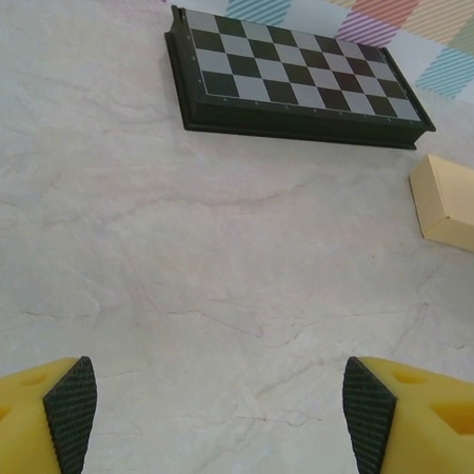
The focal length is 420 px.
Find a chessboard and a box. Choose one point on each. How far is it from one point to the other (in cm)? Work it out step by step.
Chessboard: at (248, 78), depth ≈ 49.9 cm
Box: at (472, 211), depth ≈ 49.8 cm
Gap across the image ≈ 31.6 cm
Depth gap = 49.9 - 49.8 = 0.1 cm
Straight-line distance = √(gap across the image² + depth gap²) = √(31.6² + 0.1²) = 31.6 cm
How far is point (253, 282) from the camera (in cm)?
39.6
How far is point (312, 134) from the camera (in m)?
0.532
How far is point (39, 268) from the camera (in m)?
0.338
